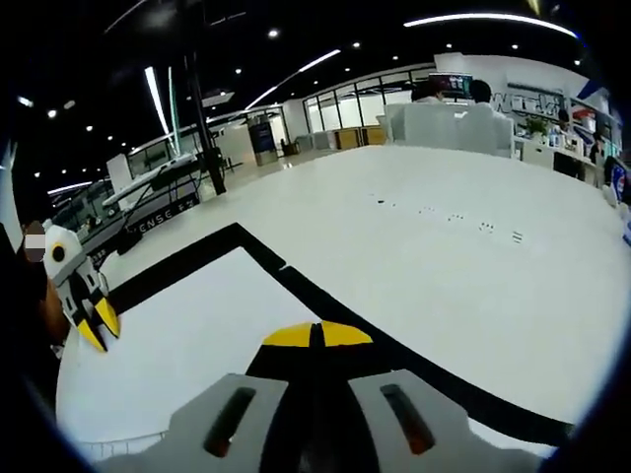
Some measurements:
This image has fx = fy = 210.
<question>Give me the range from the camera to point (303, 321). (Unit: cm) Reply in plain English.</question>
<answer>About 13.3 cm.</answer>
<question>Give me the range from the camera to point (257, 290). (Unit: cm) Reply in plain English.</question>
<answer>About 17.4 cm.</answer>
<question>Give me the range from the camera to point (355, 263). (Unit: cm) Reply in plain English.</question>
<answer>About 18.3 cm.</answer>
